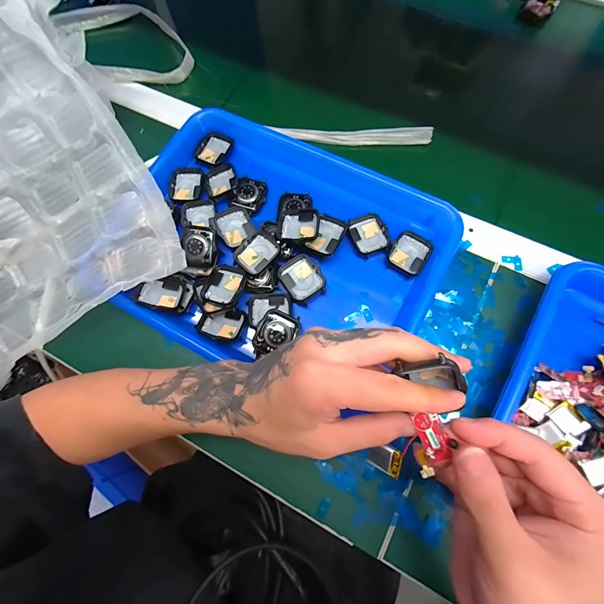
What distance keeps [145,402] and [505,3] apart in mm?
672

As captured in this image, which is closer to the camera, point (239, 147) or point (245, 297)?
point (245, 297)

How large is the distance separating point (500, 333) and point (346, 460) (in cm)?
19.2

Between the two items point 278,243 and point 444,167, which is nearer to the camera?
point 278,243

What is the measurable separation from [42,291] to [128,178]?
0.507ft

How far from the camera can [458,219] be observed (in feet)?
0.972

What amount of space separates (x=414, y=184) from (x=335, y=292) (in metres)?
0.507

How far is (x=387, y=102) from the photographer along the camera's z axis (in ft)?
3.464

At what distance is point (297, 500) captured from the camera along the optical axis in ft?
0.871

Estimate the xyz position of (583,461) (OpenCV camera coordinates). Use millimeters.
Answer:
(211, 119, 223)

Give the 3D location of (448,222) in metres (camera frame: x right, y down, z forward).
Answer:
(0.146, -0.080, 0.300)

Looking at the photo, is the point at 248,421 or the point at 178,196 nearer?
the point at 248,421

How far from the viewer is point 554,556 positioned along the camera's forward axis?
5.61 inches

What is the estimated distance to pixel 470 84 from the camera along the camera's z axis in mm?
870

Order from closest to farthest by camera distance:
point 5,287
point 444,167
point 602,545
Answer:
point 602,545 → point 5,287 → point 444,167

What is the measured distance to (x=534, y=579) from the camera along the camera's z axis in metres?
0.140

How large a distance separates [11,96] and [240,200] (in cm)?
22.3

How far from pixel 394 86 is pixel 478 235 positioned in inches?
38.25

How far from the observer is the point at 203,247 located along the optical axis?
30.9 centimetres

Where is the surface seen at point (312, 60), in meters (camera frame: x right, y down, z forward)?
(0.073, -1.739, 2.152)

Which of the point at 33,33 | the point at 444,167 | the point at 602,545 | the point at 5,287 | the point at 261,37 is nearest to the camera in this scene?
the point at 602,545

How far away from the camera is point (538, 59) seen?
787mm

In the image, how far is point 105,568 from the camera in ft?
0.858
